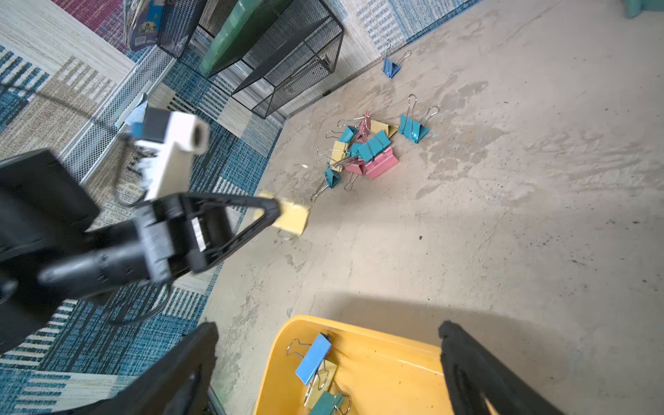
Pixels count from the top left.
<question>The blue binder clip at pixel <411, 127>, left of the hand or right of it?</question>
<answer>Right</answer>
<question>How far is it, along the gripper's heading, from the fingertips to the blue binder clip at pixel <411, 127>?</question>
<answer>11.9 inches</answer>
<question>To point directly at the blue binder clip at pixel <411, 127>, which way does the arm need to shift in the wrist camera view, upward or downward?</question>
<answer>Up</answer>
